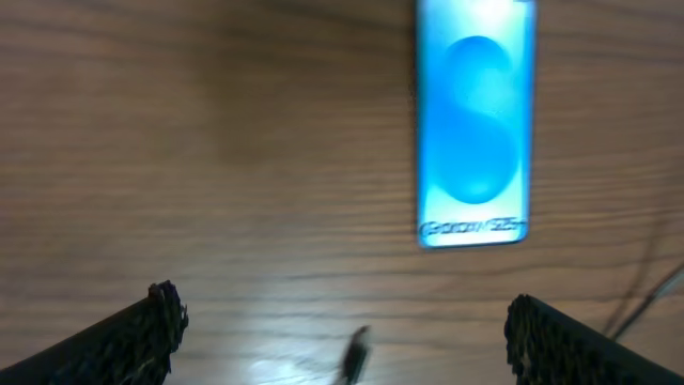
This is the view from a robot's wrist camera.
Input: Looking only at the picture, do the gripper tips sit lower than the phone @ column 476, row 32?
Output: Yes.
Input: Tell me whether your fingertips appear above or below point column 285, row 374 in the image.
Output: The fingertips appear above point column 285, row 374 in the image.
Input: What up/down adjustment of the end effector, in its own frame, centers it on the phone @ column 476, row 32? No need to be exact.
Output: 68 millimeters up relative to the gripper axis.
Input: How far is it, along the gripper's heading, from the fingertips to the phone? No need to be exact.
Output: About 155 millimeters.
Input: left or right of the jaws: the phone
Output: Right, no doubt.
